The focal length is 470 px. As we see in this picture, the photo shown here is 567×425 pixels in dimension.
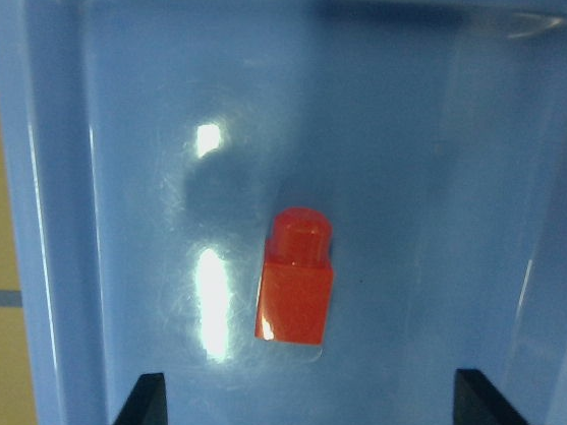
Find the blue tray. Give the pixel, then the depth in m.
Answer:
(35,220), 0.198 m

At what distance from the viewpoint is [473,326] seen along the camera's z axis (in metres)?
0.247

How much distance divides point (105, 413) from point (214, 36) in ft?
0.677

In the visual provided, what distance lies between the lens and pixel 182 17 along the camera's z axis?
0.652 ft

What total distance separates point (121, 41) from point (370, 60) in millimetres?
107

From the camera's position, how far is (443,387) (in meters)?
0.258

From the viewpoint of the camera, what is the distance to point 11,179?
0.193m

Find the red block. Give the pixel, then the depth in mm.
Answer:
(294, 287), 205 mm

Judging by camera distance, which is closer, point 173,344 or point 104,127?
point 104,127

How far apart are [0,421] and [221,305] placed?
0.147m

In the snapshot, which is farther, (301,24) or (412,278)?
(412,278)

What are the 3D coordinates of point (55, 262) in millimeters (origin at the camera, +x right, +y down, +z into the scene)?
(-102, 23, 208)

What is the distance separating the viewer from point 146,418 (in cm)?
12.2

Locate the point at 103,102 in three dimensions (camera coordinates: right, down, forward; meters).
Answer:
(-0.080, -0.049, 0.209)

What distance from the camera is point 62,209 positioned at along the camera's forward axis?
0.680ft

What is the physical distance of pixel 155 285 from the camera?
0.776 ft

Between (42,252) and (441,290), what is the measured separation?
0.189m

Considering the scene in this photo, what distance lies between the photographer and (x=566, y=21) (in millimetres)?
202
